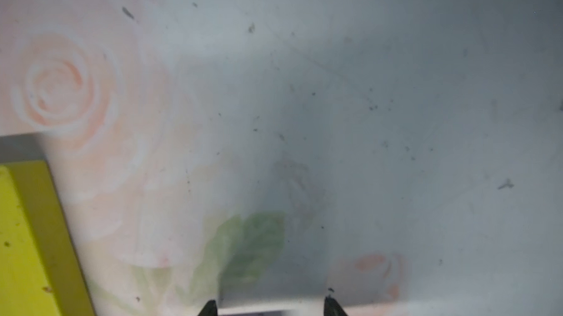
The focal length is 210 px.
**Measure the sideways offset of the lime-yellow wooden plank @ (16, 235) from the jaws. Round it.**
9 cm left.

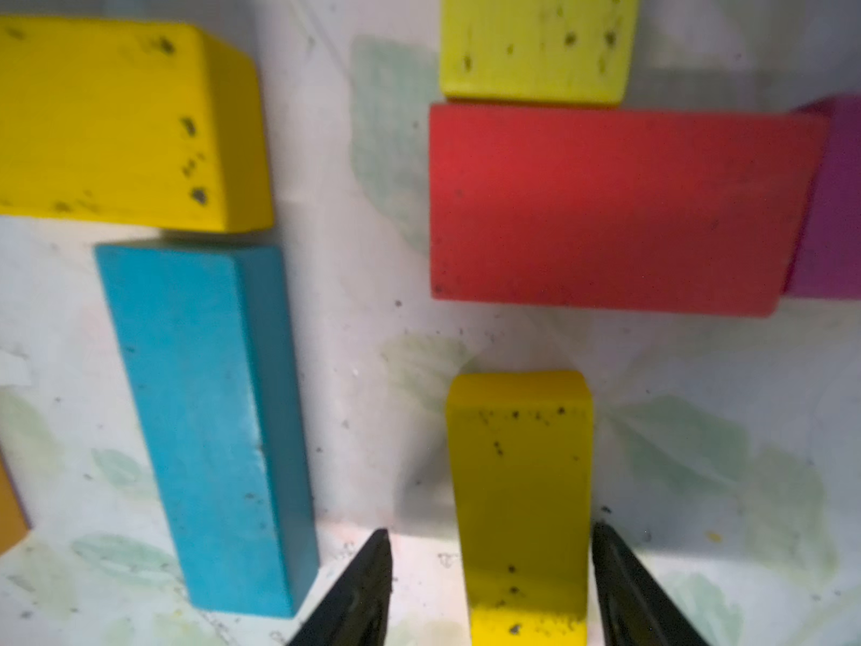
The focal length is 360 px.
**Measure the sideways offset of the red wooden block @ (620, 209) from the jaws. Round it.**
2 cm right.

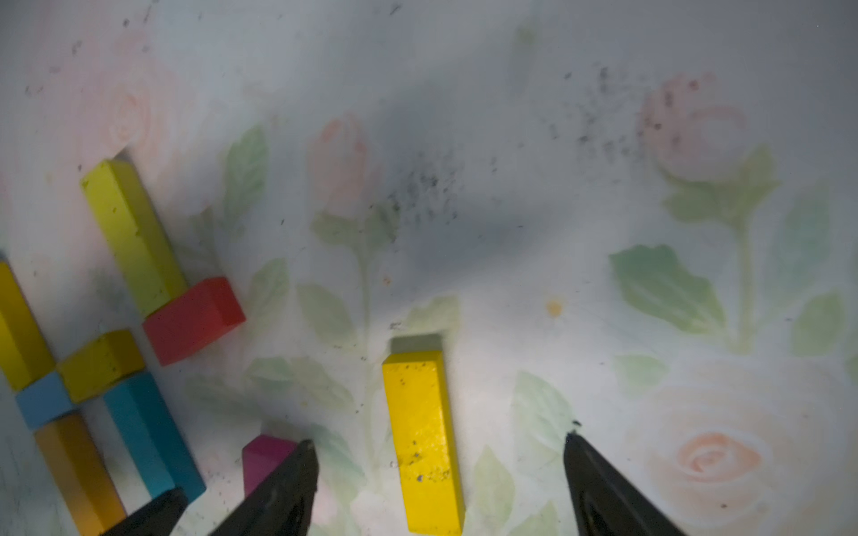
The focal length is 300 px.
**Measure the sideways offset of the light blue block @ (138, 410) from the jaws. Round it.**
20 cm left.

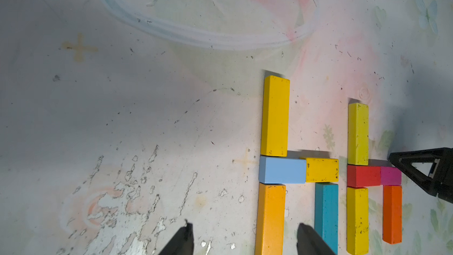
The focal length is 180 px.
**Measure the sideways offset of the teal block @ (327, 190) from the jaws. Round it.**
11 cm right.

